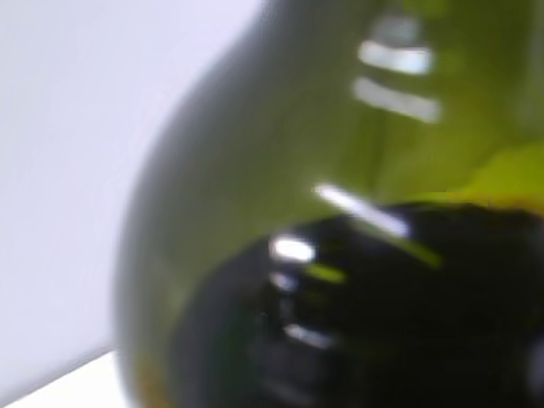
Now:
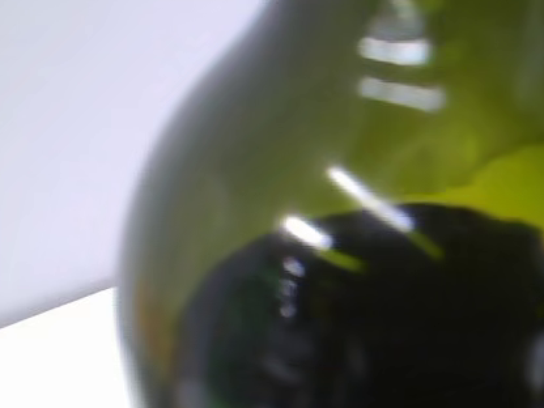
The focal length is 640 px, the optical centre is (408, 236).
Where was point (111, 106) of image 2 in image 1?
[61, 200]
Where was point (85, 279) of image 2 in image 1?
[53, 364]
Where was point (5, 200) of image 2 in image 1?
out of view
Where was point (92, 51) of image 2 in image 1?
[37, 153]
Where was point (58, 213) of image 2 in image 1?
[20, 307]
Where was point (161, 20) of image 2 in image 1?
[101, 114]
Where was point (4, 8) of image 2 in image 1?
out of view
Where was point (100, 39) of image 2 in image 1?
[43, 142]
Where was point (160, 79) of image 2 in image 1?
[105, 168]
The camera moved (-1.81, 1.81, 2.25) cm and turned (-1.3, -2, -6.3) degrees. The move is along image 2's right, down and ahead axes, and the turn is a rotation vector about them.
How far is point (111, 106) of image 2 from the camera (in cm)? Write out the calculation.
Match in image 1: (61, 200)
Lens distortion: small
Corrected for the turn = (61, 200) rotated by (1.3, 2, 6.3) degrees = (95, 150)
Parallax in y = 150 − 106 = 44 px
Pixels from centre = 150 − 236 = -86 px
Depth = (focal length × move down − pixels from centre × move ahead) / parallax = (640 × 1.81 − (-86) × 2.25) / 44 = (1158.4 − (-193.5)) / 44 = 1351.9 / 44 = 30.7 cm
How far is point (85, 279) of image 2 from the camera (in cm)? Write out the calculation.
Match in image 1: (53, 364)
Lens distortion: small
Corrected for the turn = (53, 364) rotated by (1.3, 2, 6.3) degrees = (72, 309)
Parallax in y = 309 − 279 = 30 px
Pixels from centre = 309 − 236 = 73 px
Depth = (focal length × move down − pixels from centre × move ahead) / parallax = (640 × 1.81 − 73 × 2.25) / 30 = (1158.4 − 164.25) / 30 = 994.15 / 30 = 33.1 cm
